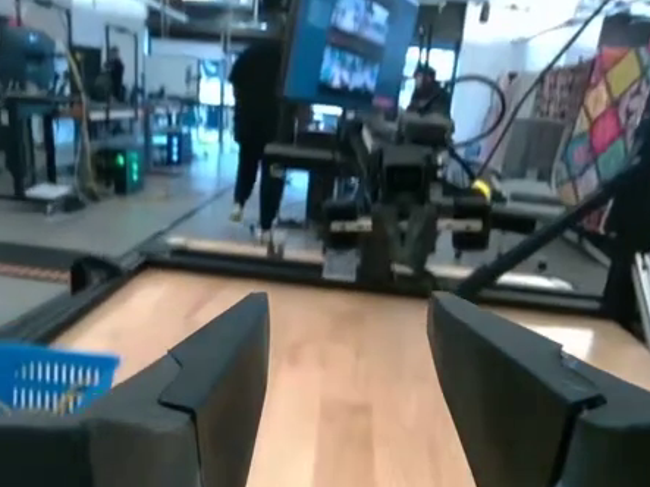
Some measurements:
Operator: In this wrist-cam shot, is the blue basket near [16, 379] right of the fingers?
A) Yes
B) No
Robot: B)
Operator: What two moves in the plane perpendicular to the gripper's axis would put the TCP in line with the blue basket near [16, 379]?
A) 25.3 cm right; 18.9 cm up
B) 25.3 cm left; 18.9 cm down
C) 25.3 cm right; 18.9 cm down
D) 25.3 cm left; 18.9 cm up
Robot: B)
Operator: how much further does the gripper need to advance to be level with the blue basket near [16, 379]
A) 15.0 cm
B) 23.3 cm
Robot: B)
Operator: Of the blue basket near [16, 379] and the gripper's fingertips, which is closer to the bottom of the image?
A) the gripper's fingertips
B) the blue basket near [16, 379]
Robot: B)
